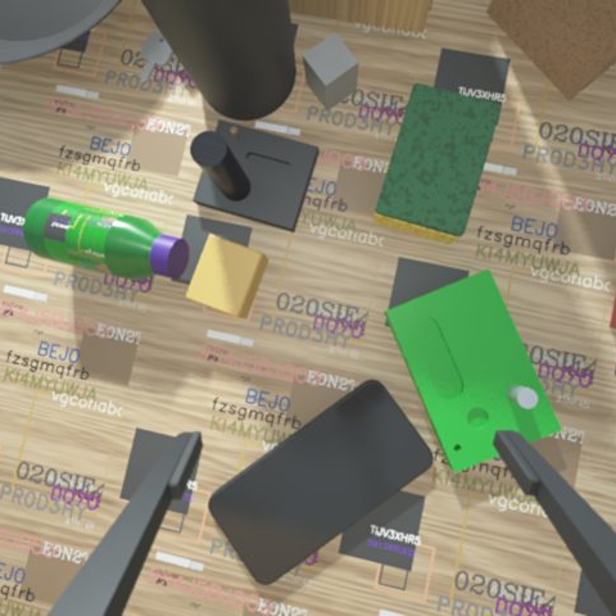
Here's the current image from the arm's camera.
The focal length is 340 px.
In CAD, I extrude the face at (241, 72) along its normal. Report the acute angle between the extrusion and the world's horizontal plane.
1 degree

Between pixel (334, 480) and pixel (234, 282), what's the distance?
0.16 m

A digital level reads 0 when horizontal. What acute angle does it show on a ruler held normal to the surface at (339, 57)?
90 degrees

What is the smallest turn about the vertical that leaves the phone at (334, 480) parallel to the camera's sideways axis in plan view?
36 degrees

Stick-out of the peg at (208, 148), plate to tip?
0.06 m

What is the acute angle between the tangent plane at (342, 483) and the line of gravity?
90 degrees

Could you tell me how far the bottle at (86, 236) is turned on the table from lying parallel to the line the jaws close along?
13 degrees

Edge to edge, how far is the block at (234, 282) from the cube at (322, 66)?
0.13 m

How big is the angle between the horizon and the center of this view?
84 degrees

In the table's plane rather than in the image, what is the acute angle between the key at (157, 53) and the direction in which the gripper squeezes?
65 degrees

